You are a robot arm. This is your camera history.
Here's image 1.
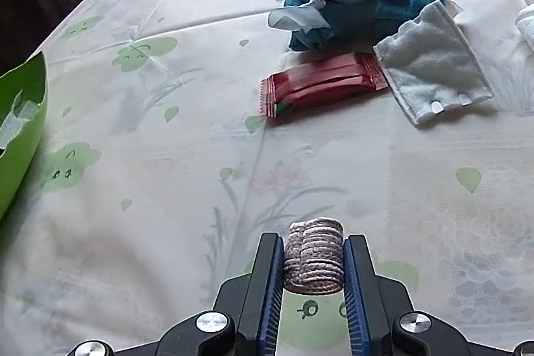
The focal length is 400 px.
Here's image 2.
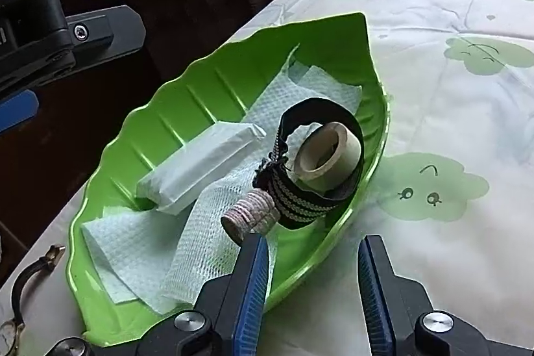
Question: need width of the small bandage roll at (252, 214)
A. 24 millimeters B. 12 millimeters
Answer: A.

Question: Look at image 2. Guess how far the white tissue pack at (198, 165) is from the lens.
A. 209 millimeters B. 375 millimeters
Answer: A.

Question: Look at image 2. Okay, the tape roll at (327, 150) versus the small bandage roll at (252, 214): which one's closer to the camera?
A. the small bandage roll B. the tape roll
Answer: A.

